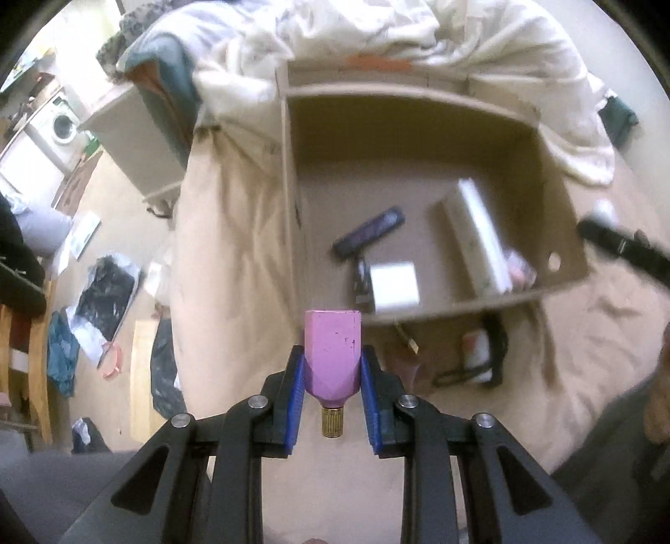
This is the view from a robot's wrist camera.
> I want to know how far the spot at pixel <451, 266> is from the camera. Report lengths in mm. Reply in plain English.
The distance from the camera to the spot at pixel <451, 266> is 256 mm.
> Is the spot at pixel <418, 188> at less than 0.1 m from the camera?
No
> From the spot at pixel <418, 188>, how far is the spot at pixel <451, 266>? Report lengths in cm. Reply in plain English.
The spot at pixel <418, 188> and the spot at pixel <451, 266> are 9.6 cm apart.
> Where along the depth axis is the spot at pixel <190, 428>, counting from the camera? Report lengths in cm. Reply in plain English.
In this image, the depth of the spot at pixel <190, 428> is roughly 5.9 cm.
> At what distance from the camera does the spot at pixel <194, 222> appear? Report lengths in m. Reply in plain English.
In camera coordinates, the spot at pixel <194, 222> has a depth of 0.302 m.
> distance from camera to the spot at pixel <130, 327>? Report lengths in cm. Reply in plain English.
The estimated depth of the spot at pixel <130, 327> from the camera is 74.1 cm.
